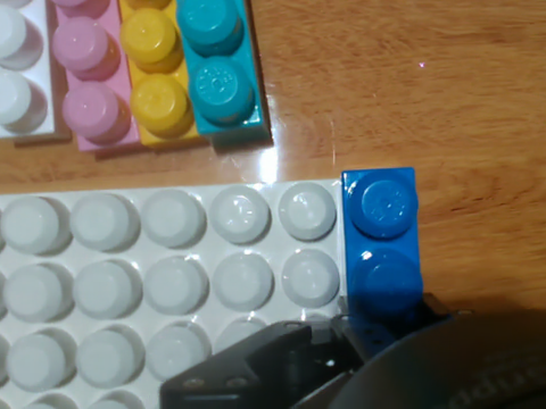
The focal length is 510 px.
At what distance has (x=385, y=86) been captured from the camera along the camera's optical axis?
0.273m

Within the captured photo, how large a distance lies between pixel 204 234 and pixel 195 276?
0.021 m

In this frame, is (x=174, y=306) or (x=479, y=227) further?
(x=479, y=227)

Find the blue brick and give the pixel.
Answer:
(381,245)

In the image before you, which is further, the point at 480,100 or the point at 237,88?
the point at 480,100

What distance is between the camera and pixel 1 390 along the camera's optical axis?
0.820 feet

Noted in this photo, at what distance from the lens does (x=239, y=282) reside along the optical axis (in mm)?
237

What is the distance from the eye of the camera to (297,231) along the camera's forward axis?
237 millimetres

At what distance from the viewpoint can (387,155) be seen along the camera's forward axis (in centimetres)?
27.1

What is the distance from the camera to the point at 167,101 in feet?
0.795

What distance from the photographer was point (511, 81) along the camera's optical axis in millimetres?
268

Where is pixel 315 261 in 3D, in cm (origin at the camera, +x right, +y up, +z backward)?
(2.0, -2.6, -23.5)

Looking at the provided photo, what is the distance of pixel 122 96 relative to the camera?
0.858ft

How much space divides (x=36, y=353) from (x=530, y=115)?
27.3cm

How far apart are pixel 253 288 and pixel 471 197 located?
0.409ft

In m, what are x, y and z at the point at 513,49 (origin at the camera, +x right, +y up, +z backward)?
(0.128, 0.083, -0.269)

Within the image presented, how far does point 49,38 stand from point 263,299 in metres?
0.171

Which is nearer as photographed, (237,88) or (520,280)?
(237,88)
